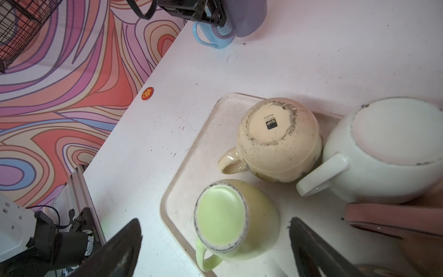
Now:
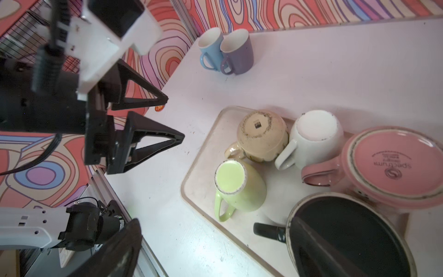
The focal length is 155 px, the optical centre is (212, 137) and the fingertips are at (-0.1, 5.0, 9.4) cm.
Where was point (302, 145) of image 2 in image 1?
[359, 167]
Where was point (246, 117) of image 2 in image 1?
[252, 110]
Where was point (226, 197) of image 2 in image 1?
[211, 251]
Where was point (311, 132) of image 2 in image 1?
[386, 145]
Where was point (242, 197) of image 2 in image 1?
[239, 250]
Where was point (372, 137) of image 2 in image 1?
out of view
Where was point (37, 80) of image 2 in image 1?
out of view
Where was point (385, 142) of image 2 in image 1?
out of view
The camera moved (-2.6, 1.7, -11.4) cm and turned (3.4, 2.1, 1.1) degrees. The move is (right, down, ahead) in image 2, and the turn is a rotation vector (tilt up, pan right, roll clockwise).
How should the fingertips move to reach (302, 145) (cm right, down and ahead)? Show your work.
Match in image 1: (359, 167)
Lens distortion: small
With the camera's turn undone = (359, 167) rotated by (-3.4, -2.1, -1.1) degrees = (351, 173)
Parallax in x = 351 - 302 = 49 px
Pixels from centre = 351 - 212 = 139 px
Depth = (focal length × move right - pixels from centre × move ahead) / parallax = (155 × (-2.6) - 139 × (-11.4)) / 49 = (-403 - (-1584.6)) / 49 = 1181.6 / 49 = 24.1 cm
Right of the camera = (x - centre x) × depth / focal length = (302 - 212) × 24.1 / 155 = 14.0 cm
Down from the camera = (y - centre y) × depth / focal length = (145 - 137) × 24.1 / 155 = 1.2 cm
Offset = (right, down, depth) - fingertips = (14.0, 1.2, 24.1) - (-0.1, 5.0, 9.4) = (14.1, -3.8, 14.7) cm
Would the fingertips close on that exact spot? no
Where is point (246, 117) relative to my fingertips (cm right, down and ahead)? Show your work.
Match in image 1: (252, 110)
Lens distortion: small
With the camera's turn undone = (252, 110) rotated by (-3.4, -2.1, -1.1) degrees = (245, 119)
Parallax in y = 119 - 117 = 2 px, too small to triangulate
Estimated depth ≈ 30.7 cm
Right of the camera ≈ 6.7 cm
Down from the camera ≈ -3.7 cm
Offset = (right, down, depth) - fingertips = (6.7, -3.7, 30.7) - (-0.1, 5.0, 9.4) = (6.8, -8.7, 21.3) cm
Would the fingertips close on that exact spot? no
